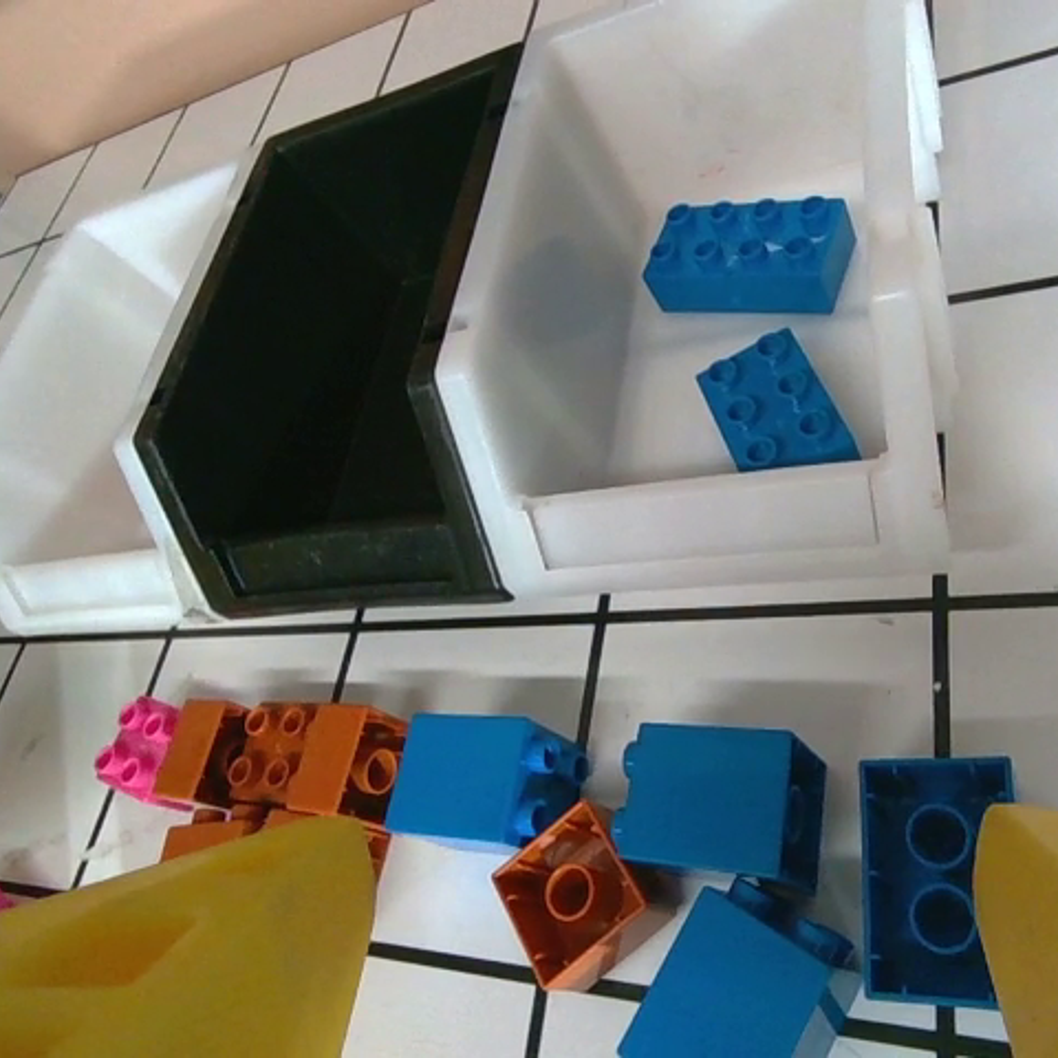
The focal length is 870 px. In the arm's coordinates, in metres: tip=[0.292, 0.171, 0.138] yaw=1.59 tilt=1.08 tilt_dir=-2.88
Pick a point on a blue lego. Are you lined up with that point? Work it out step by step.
Blue lego: at (922, 805)
Where the gripper would land, going straight down: (884, 959)
Error right in the image ≈ 0.013 m
Error up in the image ≈ 0.030 m
Image right, in the arm's axes = (cos(yaw), sin(yaw)) = (cos(1.59), sin(1.59)) = (-0.019, 1.000)
Image up, in the arm's axes = (-sin(yaw), cos(yaw)) = (-1.000, -0.019)
Move = error right × image right + error up × image up = 0.013 × (-0.019, 1.000) + 0.030 × (-1.000, -0.019) = (-0.030, 0.012) m
Goal = tip + move = (0.292, 0.171) + (-0.030, 0.012) = (0.262, 0.183) m
Length of the move = √((-0.030)² + 0.012²) = 0.032 m
Lined up (within 0.02 m)? 0.032 ≥ 0.02, so no
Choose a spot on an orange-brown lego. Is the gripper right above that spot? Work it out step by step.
Orange-brown lego: at (578, 904)
Where the gripper would land, going straight down: (884, 959)
Error right in the image ≈ -0.074 m
Error up in the image ≈ 0.016 m
Image right, in the arm's axes = (cos(yaw), sin(yaw)) = (cos(1.59), sin(1.59)) = (-0.019, 1.000)
Image up, in the arm's axes = (-sin(yaw), cos(yaw)) = (-1.000, -0.019)
Move = error right × image right + error up × image up = -0.074 × (-0.019, 1.000) + 0.016 × (-1.000, -0.019) = (-0.015, -0.074) m
Goal = tip + move = (0.292, 0.171) + (-0.015, -0.074) = (0.277, 0.097) m
Length of the move = √((-0.015)² + (-0.074)²) = 0.076 m
Lined up (within 0.02 m)? 0.076 ≥ 0.02, so no
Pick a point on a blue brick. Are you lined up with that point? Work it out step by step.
Blue brick: at (486, 781)
Where the gripper would land, going straight down: (884, 959)
Error right in the image ≈ -0.092 m
Error up in the image ≈ 0.046 m
Image right, in the arm's axes = (cos(yaw), sin(yaw)) = (cos(1.59), sin(1.59)) = (-0.019, 1.000)
Image up, in the arm's axes = (-sin(yaw), cos(yaw)) = (-1.000, -0.019)
Move = error right × image right + error up × image up = -0.092 × (-0.019, 1.000) + 0.046 × (-1.000, -0.019) = (-0.044, -0.093) m
Goal = tip + move = (0.292, 0.171) + (-0.044, -0.093) = (0.248, 0.078) m
Length of the move = √((-0.044)² + (-0.093)²) = 0.103 m
Lined up (within 0.02 m)? 0.103 ≥ 0.02, so no
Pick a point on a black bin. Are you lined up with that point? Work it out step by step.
Black bin: at (294, 441)
Where the gripper would land, going straight down: (884, 959)
Error right in the image ≈ -0.187 m
Error up in the image ≈ 0.184 m
Image right, in the arm's axes = (cos(yaw), sin(yaw)) = (cos(1.59), sin(1.59)) = (-0.019, 1.000)
Image up, in the arm's axes = (-sin(yaw), cos(yaw)) = (-1.000, -0.019)
Move = error right × image right + error up × image up = -0.187 × (-0.019, 1.000) + 0.184 × (-1.000, -0.019) = (-0.180, -0.190) m
Goal = tip + move = (0.292, 0.171) + (-0.180, -0.190) = (0.112, -0.019) m
Length of the move = √((-0.180)² + (-0.190)²) = 0.262 m
Lined up (within 0.02 m)? 0.262 ≥ 0.02, so no
